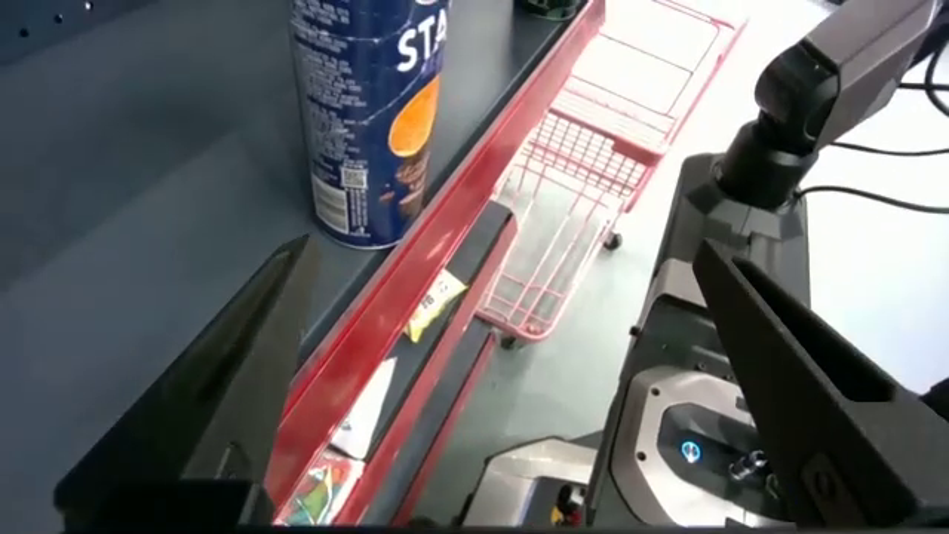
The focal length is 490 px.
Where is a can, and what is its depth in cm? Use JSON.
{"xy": [366, 42], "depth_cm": 19.3}
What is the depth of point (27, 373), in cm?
21.6
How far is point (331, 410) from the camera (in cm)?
25.0
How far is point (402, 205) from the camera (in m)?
0.269
